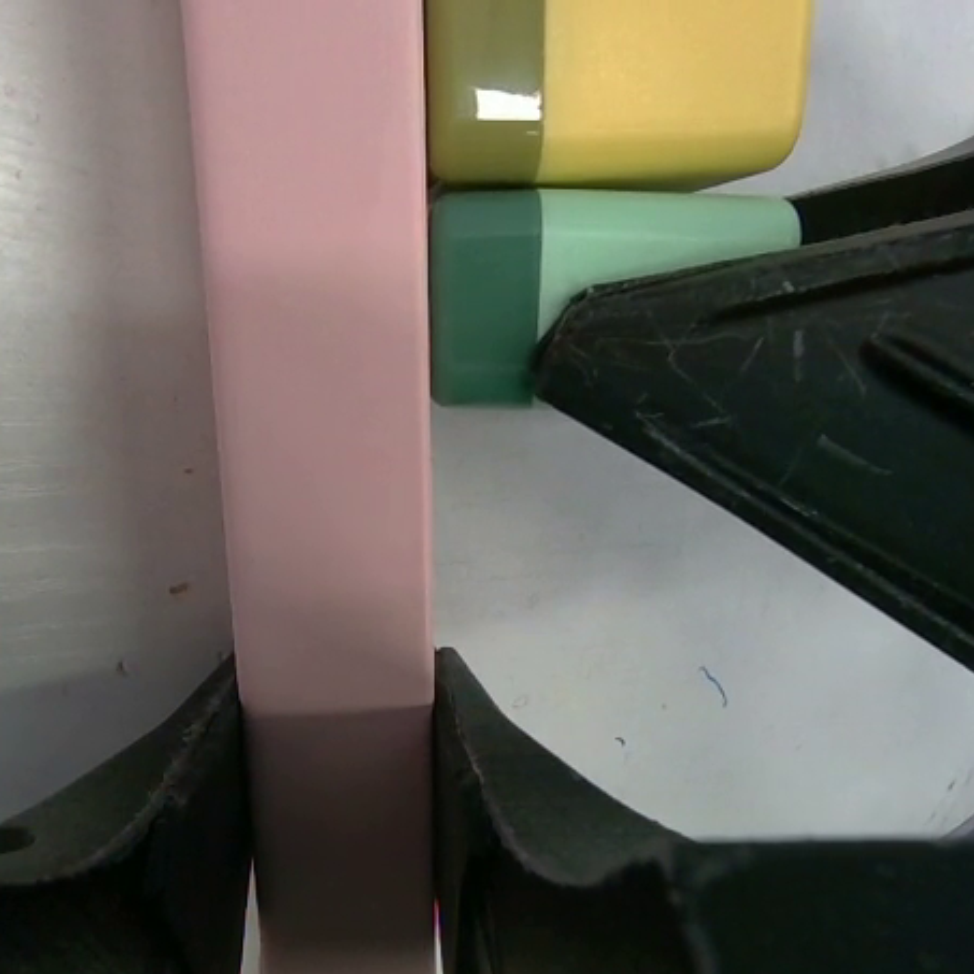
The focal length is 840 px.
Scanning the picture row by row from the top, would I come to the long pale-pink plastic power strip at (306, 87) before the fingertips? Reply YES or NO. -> YES
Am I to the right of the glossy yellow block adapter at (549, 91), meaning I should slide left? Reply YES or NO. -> NO
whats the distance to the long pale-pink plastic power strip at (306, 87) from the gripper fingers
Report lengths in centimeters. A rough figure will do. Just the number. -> 9
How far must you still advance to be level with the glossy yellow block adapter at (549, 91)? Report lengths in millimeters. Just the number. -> 20
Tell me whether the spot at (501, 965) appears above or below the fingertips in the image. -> below
